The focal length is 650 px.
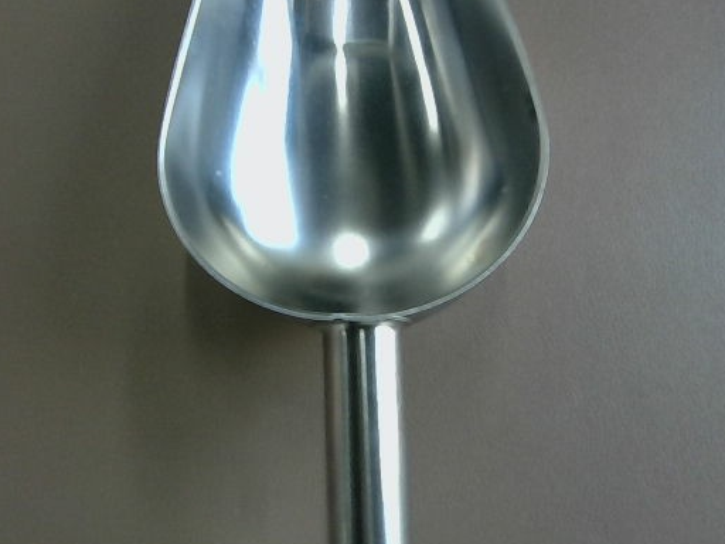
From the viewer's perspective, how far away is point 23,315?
0.650 ft

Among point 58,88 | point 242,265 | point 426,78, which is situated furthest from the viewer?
point 58,88

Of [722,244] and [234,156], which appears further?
[722,244]

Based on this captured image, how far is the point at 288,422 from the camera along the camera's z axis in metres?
0.194

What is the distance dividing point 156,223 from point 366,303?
0.253 feet

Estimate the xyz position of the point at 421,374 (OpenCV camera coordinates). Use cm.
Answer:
(1.7, 3.0, 19.6)

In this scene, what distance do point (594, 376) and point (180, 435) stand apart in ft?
0.403

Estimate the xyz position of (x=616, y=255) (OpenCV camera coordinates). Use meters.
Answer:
(0.077, -0.005, 0.200)

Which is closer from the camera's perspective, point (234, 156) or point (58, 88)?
point (234, 156)

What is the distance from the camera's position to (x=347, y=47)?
0.194 m

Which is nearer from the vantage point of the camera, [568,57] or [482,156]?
[482,156]

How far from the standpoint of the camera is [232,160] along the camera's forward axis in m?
0.176

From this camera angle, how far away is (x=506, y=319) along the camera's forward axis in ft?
0.648

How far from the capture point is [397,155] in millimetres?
184

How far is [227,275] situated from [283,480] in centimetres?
7.0

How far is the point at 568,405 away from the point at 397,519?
0.065 meters

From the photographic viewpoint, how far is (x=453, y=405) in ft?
0.638

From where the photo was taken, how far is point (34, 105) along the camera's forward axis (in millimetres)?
207

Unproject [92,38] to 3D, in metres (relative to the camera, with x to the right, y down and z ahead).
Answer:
(-0.088, -0.076, 0.209)

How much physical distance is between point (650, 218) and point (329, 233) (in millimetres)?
100

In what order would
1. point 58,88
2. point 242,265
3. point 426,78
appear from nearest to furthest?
point 242,265 < point 426,78 < point 58,88

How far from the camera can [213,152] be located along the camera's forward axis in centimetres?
17.1

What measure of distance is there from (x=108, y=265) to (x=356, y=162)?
0.272 feet
